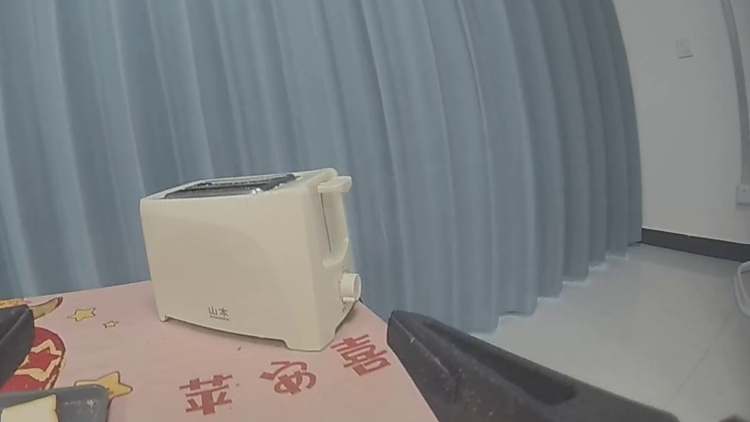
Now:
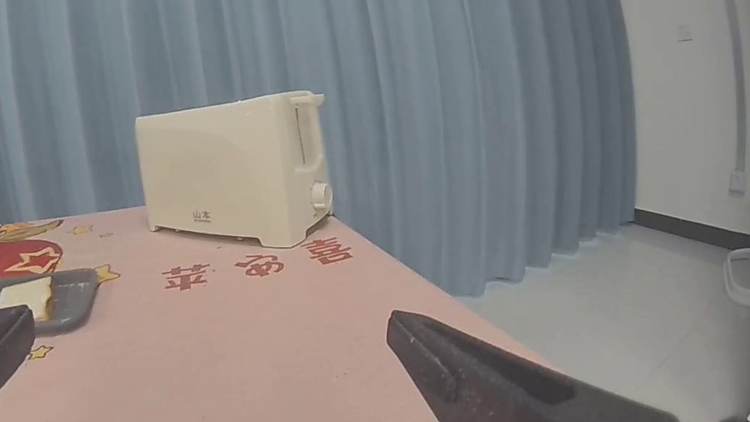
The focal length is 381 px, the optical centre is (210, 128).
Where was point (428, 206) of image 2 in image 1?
[438, 247]
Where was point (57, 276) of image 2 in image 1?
[62, 393]
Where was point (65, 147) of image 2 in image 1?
[60, 201]
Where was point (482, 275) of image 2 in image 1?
[493, 311]
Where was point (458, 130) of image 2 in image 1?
[466, 167]
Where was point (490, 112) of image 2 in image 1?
[497, 146]
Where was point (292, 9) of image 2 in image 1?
[294, 51]
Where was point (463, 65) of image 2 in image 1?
[468, 100]
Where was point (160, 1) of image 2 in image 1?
[157, 46]
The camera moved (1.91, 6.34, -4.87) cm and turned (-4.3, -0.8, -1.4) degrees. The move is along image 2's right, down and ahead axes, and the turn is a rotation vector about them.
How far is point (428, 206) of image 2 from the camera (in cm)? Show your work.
Match in image 1: (438, 247)
Lens distortion: too large to triangulate
Estimated depth ≈ 125.0 cm
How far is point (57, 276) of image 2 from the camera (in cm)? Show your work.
Match in image 1: (62, 393)
Lens distortion: too large to triangulate
Estimated depth ≈ 35.8 cm
